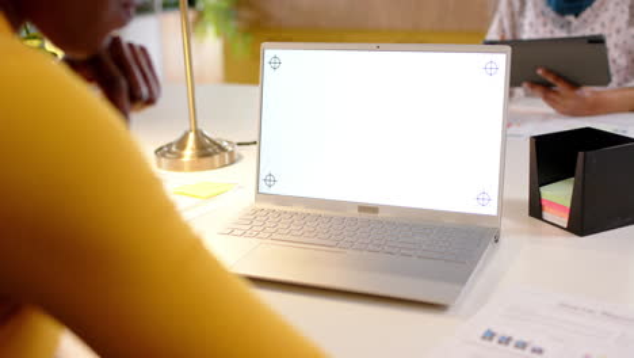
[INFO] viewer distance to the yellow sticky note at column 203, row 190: 140.5 centimeters
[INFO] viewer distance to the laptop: 123.2 centimeters
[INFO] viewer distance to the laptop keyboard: 116.8 centimeters
